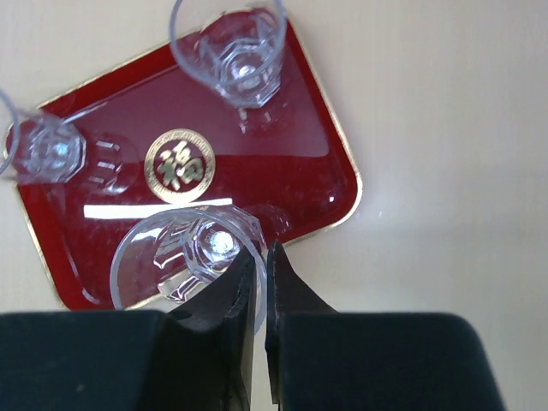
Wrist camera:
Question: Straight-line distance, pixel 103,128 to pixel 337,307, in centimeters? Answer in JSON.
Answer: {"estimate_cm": 22.5}

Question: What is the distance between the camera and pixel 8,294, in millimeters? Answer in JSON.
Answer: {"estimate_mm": 274}

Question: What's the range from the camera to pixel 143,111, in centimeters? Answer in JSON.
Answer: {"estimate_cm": 25.8}

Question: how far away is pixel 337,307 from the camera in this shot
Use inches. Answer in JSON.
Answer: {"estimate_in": 9.6}

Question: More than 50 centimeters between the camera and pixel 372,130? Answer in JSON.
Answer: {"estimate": false}

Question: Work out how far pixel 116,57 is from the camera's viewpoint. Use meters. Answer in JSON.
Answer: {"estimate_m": 0.263}

